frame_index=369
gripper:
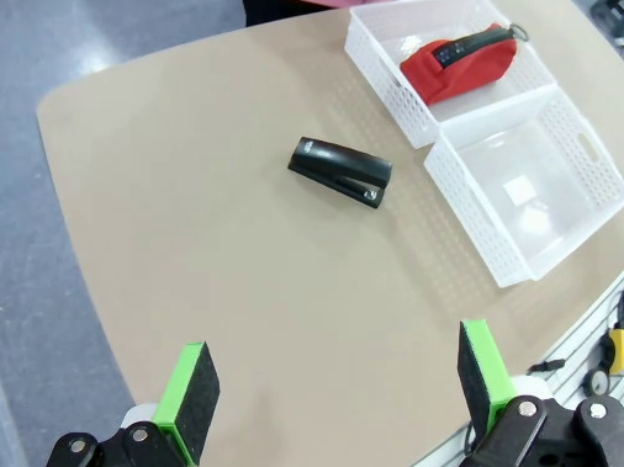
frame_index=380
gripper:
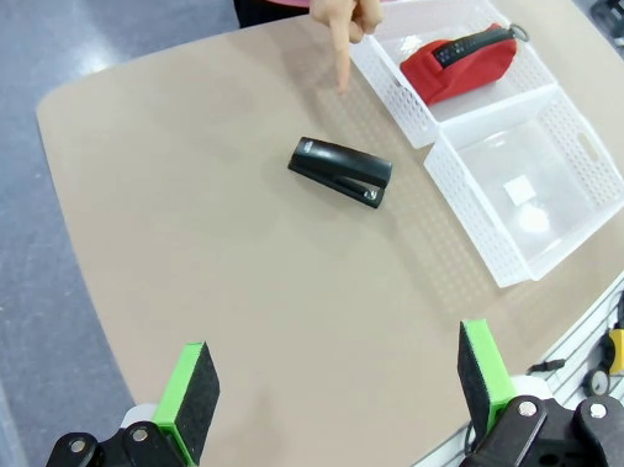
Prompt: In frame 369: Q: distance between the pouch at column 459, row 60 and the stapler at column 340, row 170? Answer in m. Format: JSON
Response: {"estimate_m": 0.230}

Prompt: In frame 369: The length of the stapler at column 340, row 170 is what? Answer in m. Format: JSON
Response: {"estimate_m": 0.112}

